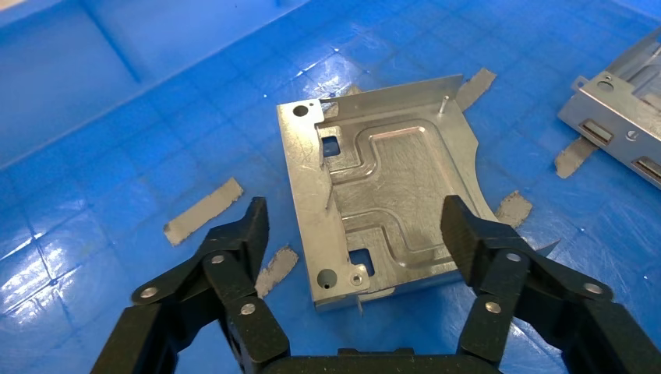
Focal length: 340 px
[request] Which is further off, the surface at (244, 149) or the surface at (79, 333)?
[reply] surface at (244, 149)
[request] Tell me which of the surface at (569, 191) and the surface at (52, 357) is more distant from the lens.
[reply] surface at (569, 191)
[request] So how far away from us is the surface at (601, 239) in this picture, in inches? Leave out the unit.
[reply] 9.3
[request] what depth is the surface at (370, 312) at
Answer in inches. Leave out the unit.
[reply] 9.0
